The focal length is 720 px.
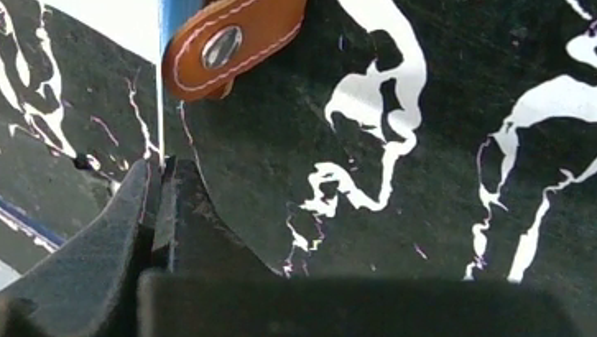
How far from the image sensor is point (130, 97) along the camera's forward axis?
0.218 meters

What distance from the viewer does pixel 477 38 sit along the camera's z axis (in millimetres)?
139

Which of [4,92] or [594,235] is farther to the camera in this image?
[4,92]

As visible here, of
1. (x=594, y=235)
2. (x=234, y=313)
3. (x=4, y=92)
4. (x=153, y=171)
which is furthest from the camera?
(x=4, y=92)

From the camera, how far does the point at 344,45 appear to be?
6.23 inches

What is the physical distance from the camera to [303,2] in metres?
0.150

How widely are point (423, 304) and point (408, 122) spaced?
13.0 centimetres

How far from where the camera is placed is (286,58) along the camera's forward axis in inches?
6.70

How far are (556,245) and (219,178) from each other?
0.097 meters

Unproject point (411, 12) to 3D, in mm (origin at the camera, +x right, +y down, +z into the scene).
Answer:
(22, -31, 144)

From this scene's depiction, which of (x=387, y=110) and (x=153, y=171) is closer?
(x=153, y=171)

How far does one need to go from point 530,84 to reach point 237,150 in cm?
8.9

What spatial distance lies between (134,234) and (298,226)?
11.4cm

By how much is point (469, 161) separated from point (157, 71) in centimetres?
9.2

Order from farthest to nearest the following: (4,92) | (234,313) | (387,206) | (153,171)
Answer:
(4,92) → (387,206) → (153,171) → (234,313)

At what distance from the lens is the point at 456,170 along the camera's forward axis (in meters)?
0.163

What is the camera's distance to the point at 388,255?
195 millimetres

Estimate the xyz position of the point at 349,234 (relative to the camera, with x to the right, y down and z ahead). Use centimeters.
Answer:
(1.3, 1.7, 19.8)

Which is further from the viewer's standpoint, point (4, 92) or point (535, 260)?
point (4, 92)

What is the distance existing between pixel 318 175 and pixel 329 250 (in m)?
0.027

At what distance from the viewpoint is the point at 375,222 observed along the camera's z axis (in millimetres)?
189

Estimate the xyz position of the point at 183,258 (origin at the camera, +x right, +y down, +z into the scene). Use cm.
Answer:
(-1.4, 1.1, 8.8)

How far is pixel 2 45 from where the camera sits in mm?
245
